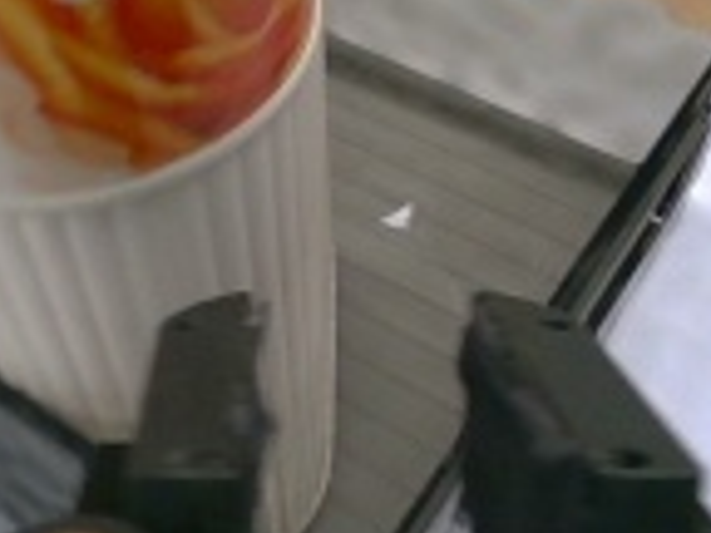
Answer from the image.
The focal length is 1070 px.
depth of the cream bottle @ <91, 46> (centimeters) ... 8.9
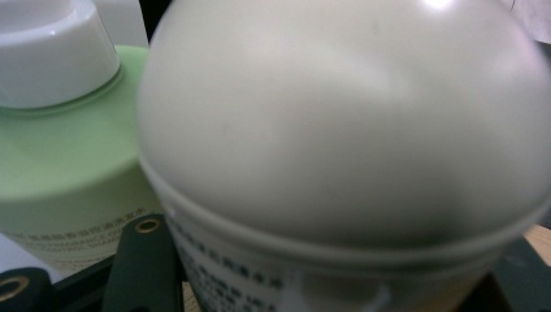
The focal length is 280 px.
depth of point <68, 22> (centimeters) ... 7.4
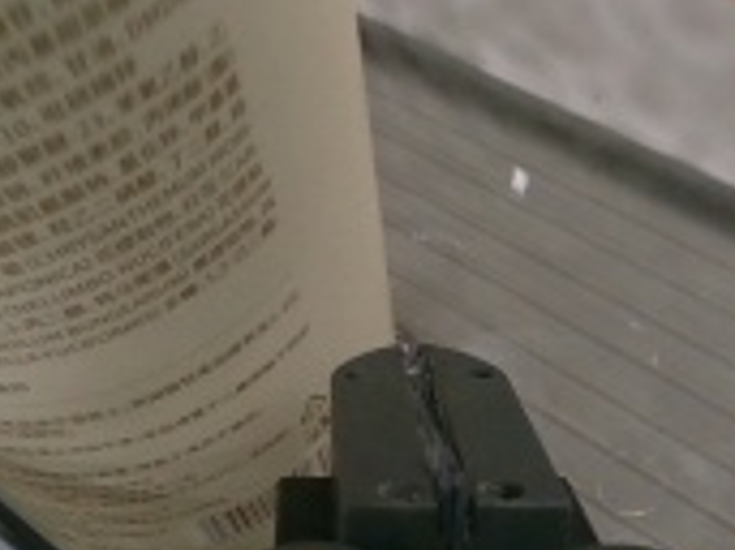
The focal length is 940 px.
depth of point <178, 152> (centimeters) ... 9.0
